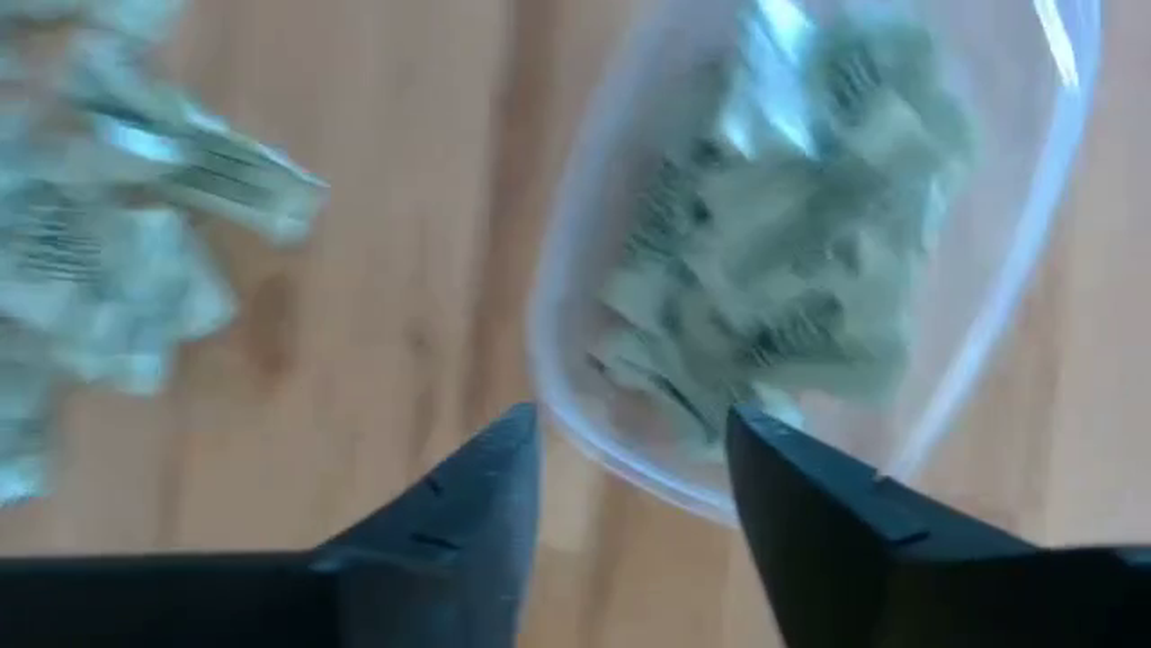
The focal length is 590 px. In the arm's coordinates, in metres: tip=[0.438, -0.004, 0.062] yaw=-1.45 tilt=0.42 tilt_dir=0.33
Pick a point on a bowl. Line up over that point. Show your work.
Bowl: pixel (594, 432)
Going straight down, the gripper lands at: (639, 399)
Offset right in the image ≈ -0.013 m
Offset up in the image ≈ -0.009 m
Image right, in the arm's axes = (cos(yaw), sin(yaw)) = (cos(-1.45), sin(-1.45)) = (0.121, -0.993)
Image up, in the arm's axes = (-sin(yaw), cos(yaw)) = (0.993, 0.121)
Move = offset right × image right + offset up × image up = -0.013 × (0.121, -0.993) + (-0.009) × (0.993, 0.121) = (-0.011, 0.012) m
New position = tip + move = (0.438, -0.004) + (-0.011, 0.012) = (0.427, 0.008) m
Length of the move = √((-0.011)² + 0.012²) = 0.016 m
Lined up already (within 0.02 m)? 0.016 < 0.02, so yes
